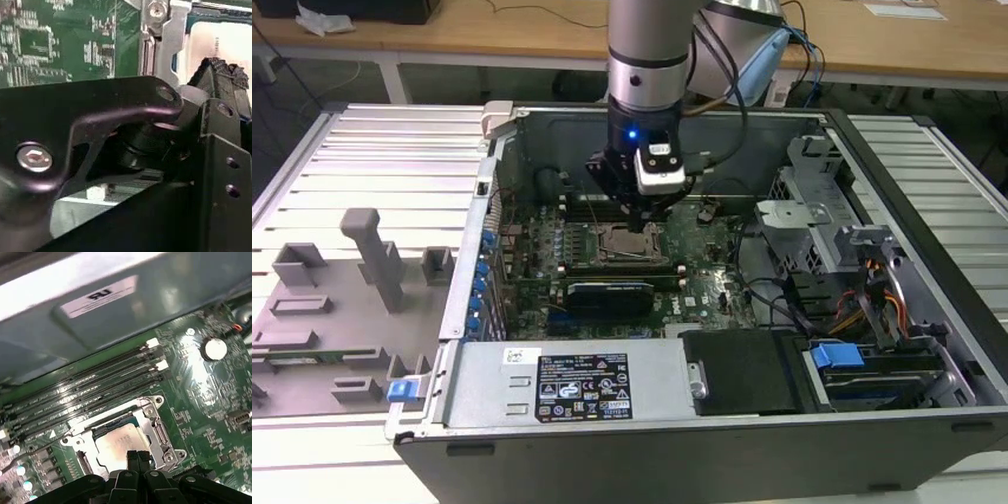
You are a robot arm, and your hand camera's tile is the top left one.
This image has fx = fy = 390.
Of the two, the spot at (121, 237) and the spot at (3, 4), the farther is the spot at (3, 4).
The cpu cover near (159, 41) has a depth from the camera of 17.7 cm.
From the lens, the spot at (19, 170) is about 6.9 cm away.
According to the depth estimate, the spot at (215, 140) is 9.6 cm from the camera.
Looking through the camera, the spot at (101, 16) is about 18.1 cm away.
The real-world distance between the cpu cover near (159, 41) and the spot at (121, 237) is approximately 12.3 cm.
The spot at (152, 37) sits 17.6 cm from the camera.
